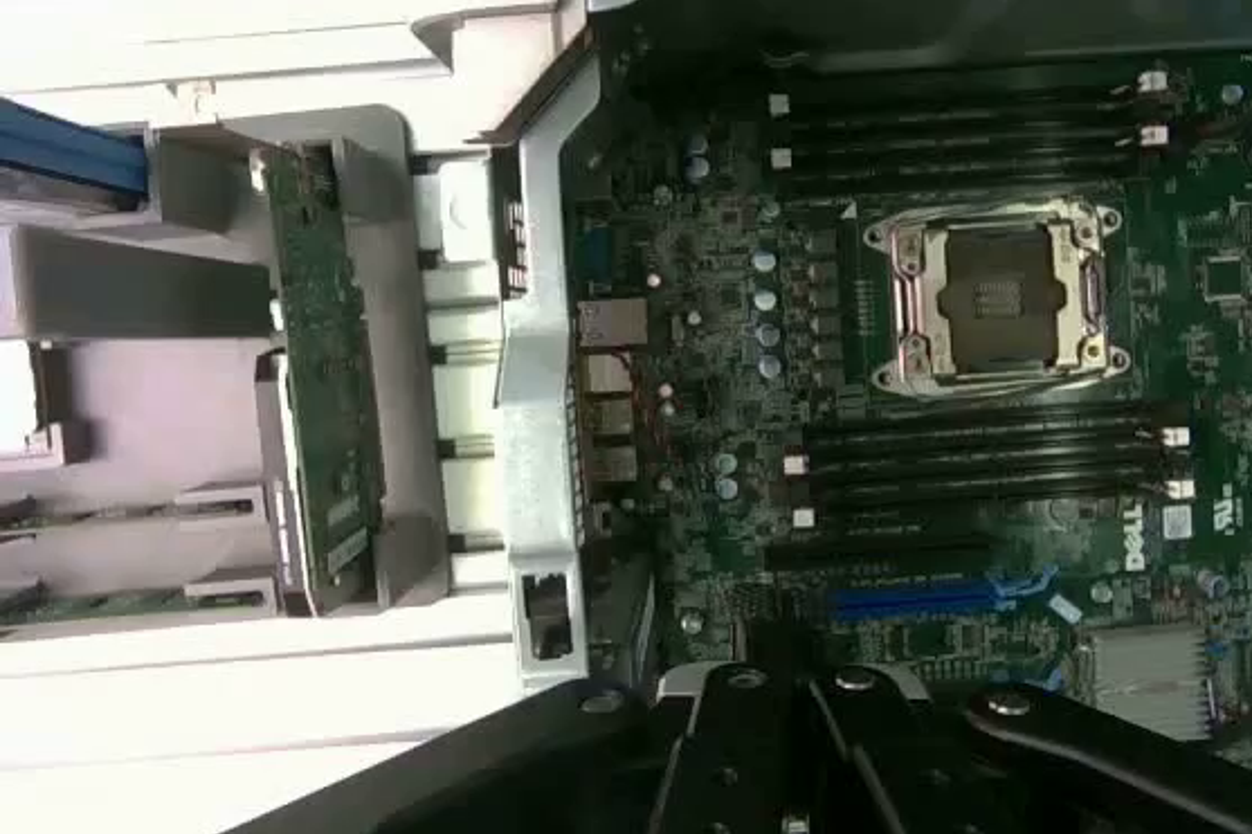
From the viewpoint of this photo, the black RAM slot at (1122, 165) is 34.5 cm away.
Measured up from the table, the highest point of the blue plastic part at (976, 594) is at 1.6 cm.
